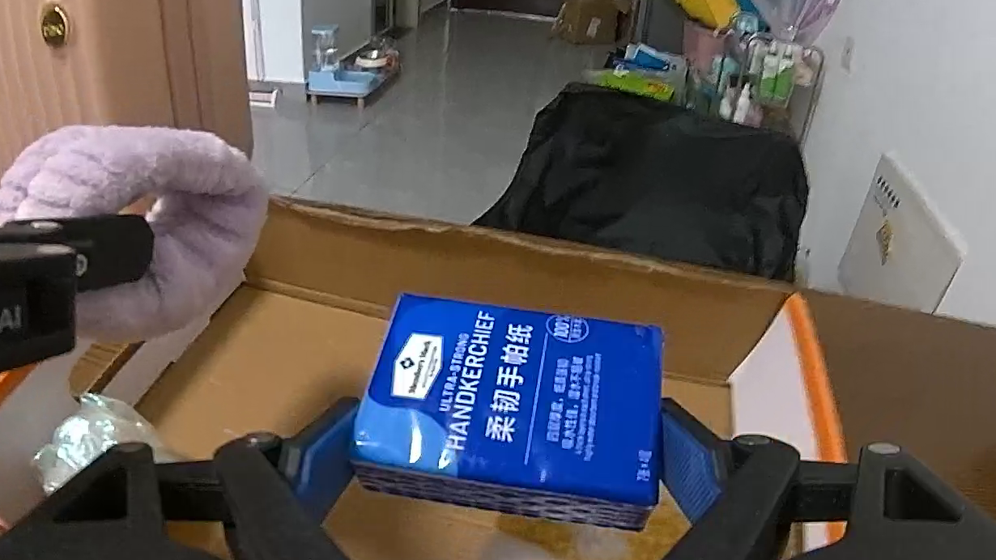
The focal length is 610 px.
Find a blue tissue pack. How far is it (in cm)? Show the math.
Pixel: (517, 411)
Edges: (367, 391), (659, 430)
Size in the image = √((659 − 367)² + (430 − 391)²) = 295 px
Actual size ≈ 6.4 cm
Distance from the camera = focal length × actual size ÷ size in the image = 610 × 6.4 ÷ 295 = 13.2 cm
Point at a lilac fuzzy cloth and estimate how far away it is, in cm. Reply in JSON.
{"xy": [206, 218], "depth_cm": 19.3}
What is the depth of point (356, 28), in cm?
301.8
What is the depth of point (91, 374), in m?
0.234
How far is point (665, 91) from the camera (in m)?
2.311
